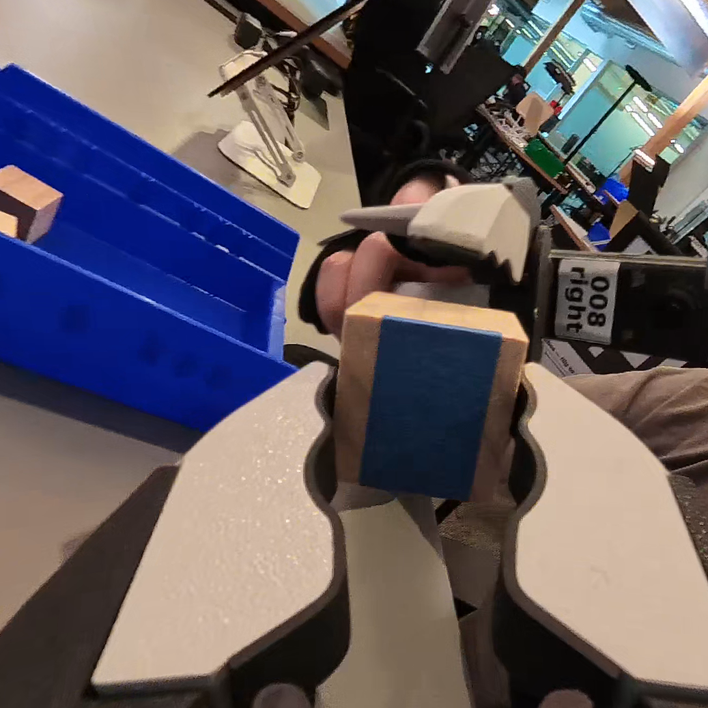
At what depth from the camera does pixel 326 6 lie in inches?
85.86

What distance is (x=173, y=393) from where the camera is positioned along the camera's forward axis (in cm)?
41.5

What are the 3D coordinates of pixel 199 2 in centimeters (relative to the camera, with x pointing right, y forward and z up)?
(-36.3, 155.2, 87.2)

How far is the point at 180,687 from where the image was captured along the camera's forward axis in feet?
0.20

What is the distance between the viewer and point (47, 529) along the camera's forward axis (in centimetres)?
33.1

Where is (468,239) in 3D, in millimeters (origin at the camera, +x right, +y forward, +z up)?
(33, 149, 30)

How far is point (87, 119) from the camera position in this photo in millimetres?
498

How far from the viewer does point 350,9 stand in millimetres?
751

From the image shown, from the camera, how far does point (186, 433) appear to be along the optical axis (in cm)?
44.0

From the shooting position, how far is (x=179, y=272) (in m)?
0.57

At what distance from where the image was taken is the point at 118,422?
411 mm
